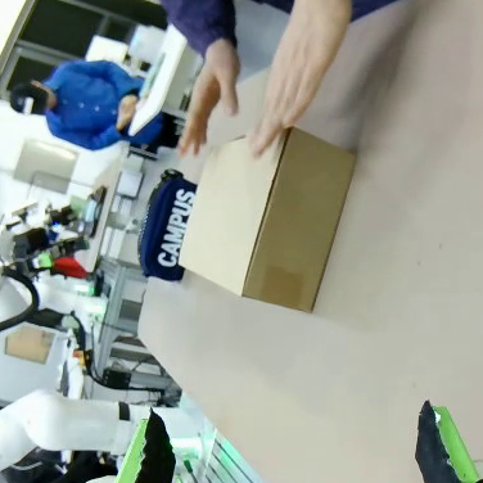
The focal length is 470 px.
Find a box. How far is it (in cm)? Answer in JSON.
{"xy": [266, 213], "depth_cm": 47.8}
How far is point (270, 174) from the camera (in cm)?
47.6
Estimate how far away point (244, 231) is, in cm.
49.4
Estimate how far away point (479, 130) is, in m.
0.36
